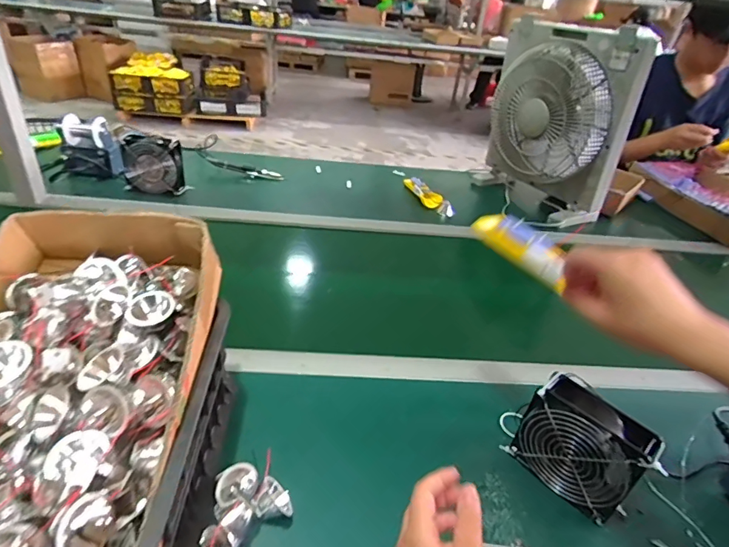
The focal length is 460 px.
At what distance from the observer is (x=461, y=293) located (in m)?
1.148

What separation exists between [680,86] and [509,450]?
133.9 cm

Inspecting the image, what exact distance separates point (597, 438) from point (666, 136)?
1.050 m

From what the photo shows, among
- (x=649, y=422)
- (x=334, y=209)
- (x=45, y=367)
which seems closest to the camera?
(x=45, y=367)

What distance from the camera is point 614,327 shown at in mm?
390

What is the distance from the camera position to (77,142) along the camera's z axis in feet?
3.421

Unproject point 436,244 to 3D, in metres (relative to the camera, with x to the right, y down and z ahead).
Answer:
(0.166, -0.066, 1.061)

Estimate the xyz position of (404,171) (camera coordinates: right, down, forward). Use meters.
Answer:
(0.115, -0.292, 1.328)

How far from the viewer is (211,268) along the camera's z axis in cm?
50.8

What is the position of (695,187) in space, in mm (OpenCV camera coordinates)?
(839, -219, 1175)

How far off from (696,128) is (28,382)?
1.429 meters

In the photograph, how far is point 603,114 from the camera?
0.984 m

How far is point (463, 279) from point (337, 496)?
2.178ft

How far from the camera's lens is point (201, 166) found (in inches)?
48.38

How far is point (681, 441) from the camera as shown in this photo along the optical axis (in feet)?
1.976

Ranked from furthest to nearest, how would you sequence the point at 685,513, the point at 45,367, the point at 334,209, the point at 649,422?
the point at 334,209
the point at 649,422
the point at 685,513
the point at 45,367

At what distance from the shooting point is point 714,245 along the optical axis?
99.8cm

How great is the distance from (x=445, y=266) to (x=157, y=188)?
68.1 cm

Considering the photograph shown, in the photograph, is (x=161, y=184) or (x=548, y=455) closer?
(x=548, y=455)

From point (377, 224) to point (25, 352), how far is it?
0.749 meters

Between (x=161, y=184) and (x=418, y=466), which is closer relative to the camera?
(x=418, y=466)

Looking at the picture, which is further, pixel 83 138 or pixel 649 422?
pixel 83 138

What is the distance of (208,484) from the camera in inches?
18.42
